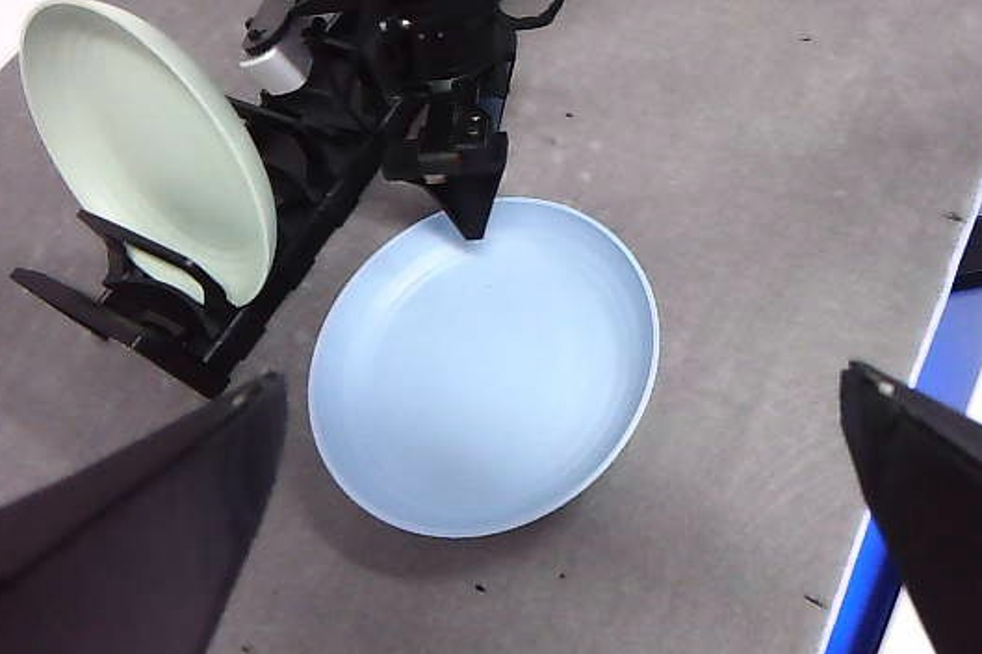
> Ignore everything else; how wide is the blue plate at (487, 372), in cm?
About 20.0 cm across.
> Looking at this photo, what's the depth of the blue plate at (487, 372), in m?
The depth is 0.481 m.
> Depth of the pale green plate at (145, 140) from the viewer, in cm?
About 51.8 cm.
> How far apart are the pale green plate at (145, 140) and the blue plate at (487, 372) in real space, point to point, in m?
roughly 0.255 m
